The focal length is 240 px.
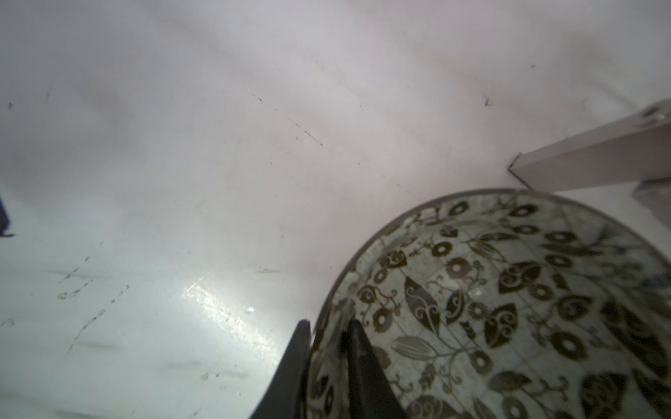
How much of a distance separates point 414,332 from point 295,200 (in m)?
0.086

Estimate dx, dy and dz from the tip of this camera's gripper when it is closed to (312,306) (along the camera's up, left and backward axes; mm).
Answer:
(-4, 7, -31)

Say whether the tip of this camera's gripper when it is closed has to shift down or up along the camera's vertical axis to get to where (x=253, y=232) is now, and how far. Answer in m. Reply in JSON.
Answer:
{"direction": "up", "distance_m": 0.033}

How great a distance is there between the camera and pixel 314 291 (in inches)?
4.94

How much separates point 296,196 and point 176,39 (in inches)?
4.57

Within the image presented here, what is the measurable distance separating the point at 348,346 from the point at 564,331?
9.0cm

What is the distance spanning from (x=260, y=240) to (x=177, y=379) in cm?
8.3

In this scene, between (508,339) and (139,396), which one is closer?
(508,339)

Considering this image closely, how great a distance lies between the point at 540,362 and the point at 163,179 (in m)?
0.202

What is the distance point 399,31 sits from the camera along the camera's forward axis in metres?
0.133

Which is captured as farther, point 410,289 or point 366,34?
point 366,34

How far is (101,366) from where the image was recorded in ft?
0.425

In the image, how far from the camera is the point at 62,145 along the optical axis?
0.461 ft

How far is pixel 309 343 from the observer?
7.9cm

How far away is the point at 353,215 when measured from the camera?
5.00 inches

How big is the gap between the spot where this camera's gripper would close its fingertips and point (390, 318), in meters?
0.036

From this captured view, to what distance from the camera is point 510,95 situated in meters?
0.127

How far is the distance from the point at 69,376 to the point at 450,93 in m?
0.257

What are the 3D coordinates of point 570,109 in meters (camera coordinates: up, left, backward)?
(0.044, -0.130, -0.124)

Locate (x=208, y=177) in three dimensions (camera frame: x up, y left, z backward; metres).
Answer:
(0.011, 0.067, -0.133)

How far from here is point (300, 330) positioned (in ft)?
0.277

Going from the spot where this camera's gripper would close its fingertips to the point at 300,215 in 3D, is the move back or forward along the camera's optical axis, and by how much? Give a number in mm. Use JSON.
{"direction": "forward", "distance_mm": 34}

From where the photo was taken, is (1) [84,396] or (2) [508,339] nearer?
(2) [508,339]

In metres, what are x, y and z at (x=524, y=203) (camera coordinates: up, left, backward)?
(-0.002, -0.061, -0.072)

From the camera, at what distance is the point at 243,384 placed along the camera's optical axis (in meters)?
0.124
